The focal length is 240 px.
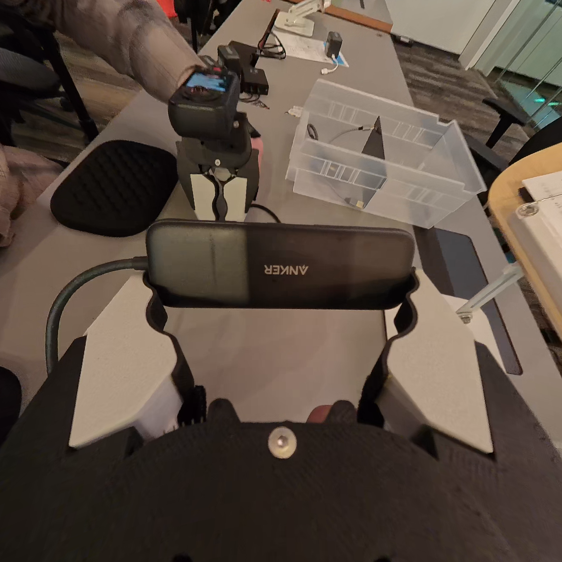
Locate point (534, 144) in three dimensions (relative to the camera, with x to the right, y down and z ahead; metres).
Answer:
(1.147, -0.618, 1.065)

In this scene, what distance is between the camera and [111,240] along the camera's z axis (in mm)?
309

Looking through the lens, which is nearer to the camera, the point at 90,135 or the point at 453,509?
the point at 453,509

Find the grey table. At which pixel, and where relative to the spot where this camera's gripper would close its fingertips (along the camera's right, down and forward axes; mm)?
(121, 252), offset (-205, -22, 151)

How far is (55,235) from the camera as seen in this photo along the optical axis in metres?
0.298

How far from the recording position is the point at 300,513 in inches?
1.60

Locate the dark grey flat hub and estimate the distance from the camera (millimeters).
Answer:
[279, 263], 105 millimeters

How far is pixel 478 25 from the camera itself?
3476 mm

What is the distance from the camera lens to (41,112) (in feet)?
4.469

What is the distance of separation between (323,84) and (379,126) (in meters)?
0.132

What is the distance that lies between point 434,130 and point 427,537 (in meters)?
0.613

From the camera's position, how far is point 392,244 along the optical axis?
4.20 inches

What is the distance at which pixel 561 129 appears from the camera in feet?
3.184

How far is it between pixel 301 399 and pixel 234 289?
0.658 ft

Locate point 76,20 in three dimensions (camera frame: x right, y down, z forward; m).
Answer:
(-0.249, -0.317, 0.287)

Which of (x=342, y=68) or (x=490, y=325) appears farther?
(x=342, y=68)

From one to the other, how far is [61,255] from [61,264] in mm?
13

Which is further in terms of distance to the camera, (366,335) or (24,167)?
(24,167)

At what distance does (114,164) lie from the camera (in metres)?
0.350
